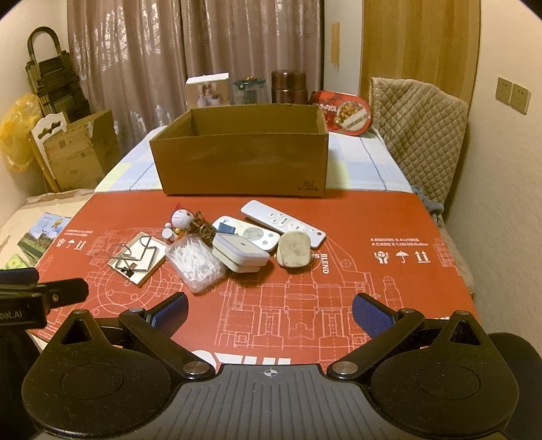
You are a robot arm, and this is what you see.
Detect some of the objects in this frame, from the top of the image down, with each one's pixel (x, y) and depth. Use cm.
brown metal canister: [288, 86], 65.5 cm
glass jar: [250, 90], 68.4 cm
red food container: [347, 114], 68.9 cm
quilted beige chair: [422, 126], 73.2 cm
brown cardboard box: [269, 149], 42.1 cm
brown cardboard box: [80, 156], 103.2 cm
small doll figurine: [181, 219], 38.7 cm
white remote control: [280, 222], 41.0 cm
white remote control: [266, 240], 38.3 cm
white plastic box: [238, 254], 30.7 cm
wooden mouse trap: [137, 260], 37.2 cm

